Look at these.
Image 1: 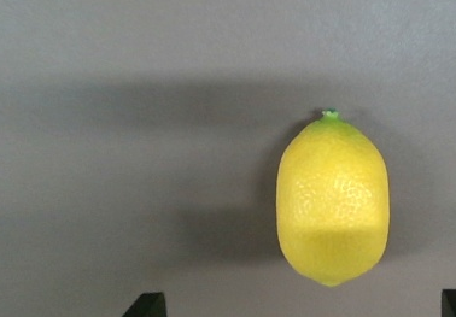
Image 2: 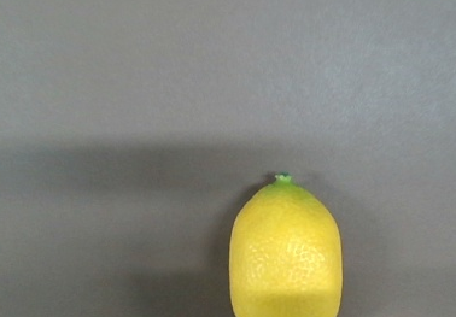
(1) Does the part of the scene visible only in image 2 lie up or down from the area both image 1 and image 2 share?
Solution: up
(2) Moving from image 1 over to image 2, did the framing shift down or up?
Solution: up
